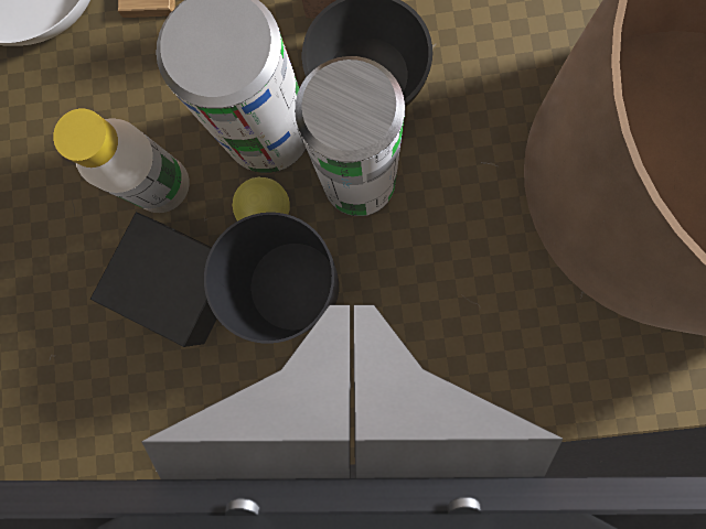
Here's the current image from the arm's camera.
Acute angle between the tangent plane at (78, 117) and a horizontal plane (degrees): 0°
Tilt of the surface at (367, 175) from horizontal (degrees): 90°
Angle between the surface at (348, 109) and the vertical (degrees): 90°
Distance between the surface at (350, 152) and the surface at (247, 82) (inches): 3 in
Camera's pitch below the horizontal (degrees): 83°
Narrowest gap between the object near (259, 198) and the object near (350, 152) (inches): 1 in
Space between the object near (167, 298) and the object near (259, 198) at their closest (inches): 1 in
